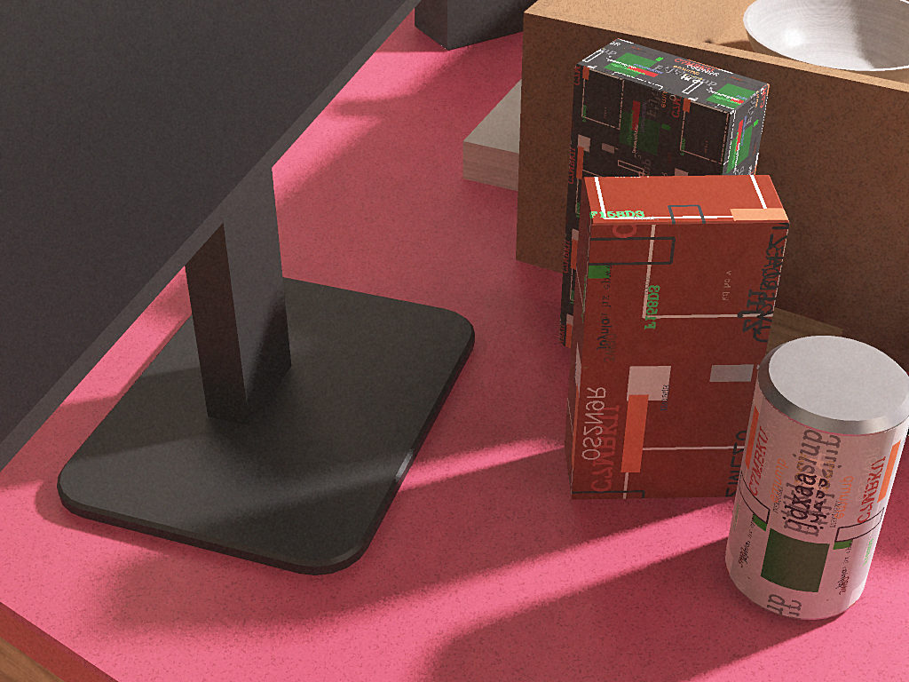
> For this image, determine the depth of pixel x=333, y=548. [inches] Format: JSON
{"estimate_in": 24.8}
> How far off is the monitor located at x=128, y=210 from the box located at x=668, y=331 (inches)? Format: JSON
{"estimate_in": 9.9}
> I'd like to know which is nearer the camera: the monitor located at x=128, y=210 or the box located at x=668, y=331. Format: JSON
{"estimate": "monitor"}
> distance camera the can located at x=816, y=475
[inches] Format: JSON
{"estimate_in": 21.6}
